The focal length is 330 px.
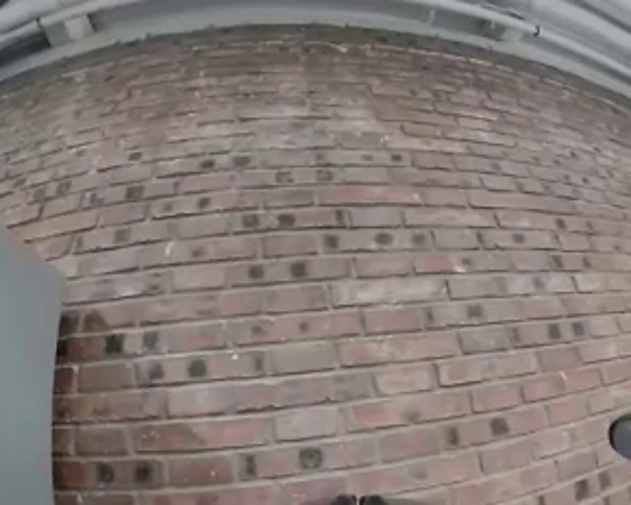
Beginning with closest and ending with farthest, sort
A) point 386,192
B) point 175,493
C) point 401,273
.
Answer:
1. point 175,493
2. point 401,273
3. point 386,192

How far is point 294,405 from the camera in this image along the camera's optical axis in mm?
520

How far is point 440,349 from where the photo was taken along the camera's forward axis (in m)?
0.581

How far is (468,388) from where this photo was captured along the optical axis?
54.2cm

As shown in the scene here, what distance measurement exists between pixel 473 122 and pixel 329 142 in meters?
0.470

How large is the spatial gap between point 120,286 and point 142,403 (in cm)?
24.3

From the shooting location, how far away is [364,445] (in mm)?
486

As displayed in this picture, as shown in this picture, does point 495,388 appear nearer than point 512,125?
Yes

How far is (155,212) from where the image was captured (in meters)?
0.720

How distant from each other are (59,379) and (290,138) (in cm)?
74.2

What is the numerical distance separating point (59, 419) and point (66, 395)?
0.047 meters

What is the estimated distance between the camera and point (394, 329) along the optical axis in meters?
0.598

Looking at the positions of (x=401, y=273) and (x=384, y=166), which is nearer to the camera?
(x=401, y=273)

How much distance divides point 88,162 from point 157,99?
276 mm

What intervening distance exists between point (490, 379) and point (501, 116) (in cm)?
88.2

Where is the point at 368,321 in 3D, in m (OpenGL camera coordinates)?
(0.100, -0.128, -0.605)

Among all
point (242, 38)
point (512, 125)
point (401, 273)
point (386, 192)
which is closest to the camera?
point (401, 273)

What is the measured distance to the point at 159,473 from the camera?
452mm

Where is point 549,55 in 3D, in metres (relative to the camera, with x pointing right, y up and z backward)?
(1.089, 1.040, -1.336)

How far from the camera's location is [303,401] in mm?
523

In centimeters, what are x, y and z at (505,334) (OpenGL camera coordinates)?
(39.9, -15.8, -60.2)

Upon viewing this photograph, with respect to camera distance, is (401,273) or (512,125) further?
(512,125)

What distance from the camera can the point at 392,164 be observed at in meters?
0.821
